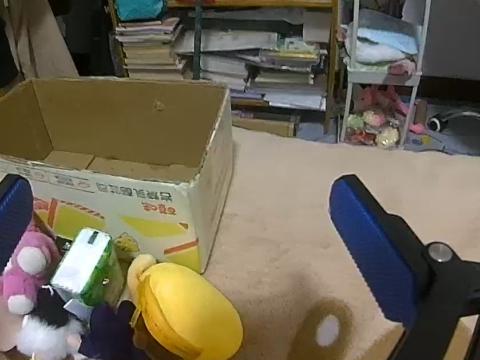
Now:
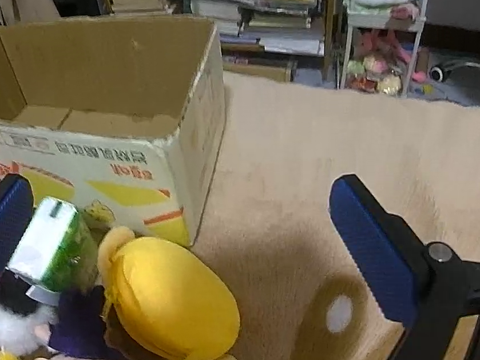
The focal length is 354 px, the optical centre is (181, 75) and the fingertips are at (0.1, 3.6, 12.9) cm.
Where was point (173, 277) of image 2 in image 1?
[190, 292]
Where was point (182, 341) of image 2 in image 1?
[197, 342]
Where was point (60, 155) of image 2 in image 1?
[98, 193]
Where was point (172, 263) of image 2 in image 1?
[189, 282]
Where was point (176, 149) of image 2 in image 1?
[196, 191]
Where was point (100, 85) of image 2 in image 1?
[124, 136]
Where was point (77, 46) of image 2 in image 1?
[104, 102]
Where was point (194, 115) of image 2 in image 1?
[210, 164]
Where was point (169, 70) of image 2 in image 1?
[186, 127]
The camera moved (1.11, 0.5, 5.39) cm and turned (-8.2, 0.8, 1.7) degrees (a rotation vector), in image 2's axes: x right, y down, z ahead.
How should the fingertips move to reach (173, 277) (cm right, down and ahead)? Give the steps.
In image 1: (190, 292)
Lens distortion: too large to triangulate
Depth by eye ≈ 17.3 cm
Right of the camera ≈ -0.4 cm
Down from the camera ≈ 11.2 cm
Offset = (right, down, depth) − fingertips = (-0.4, 11.2, 17.3) − (0.1, 3.6, 12.9) = (-0.5, 7.6, 4.4) cm
Between the fingers? no
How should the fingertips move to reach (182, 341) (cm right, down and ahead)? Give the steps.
In image 1: (197, 342)
Lens distortion: too large to triangulate
Depth by eye ≈ 14.0 cm
Right of the camera ≈ 0.0 cm
Down from the camera ≈ 13.3 cm
Offset = (right, down, depth) − fingertips = (0.0, 13.3, 14.0) − (0.1, 3.6, 12.9) = (-0.1, 9.7, 1.1) cm
Between the fingers? no
